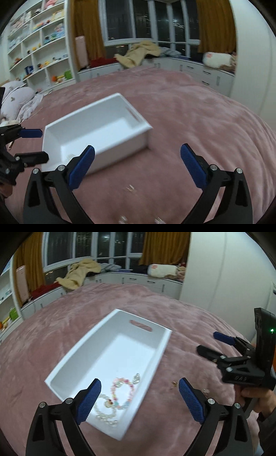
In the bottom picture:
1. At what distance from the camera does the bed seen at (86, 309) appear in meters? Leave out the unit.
0.440
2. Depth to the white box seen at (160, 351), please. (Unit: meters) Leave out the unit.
0.237
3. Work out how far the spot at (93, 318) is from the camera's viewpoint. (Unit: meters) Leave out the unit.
0.423
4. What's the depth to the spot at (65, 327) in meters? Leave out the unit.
0.362
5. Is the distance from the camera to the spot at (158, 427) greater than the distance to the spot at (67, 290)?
no
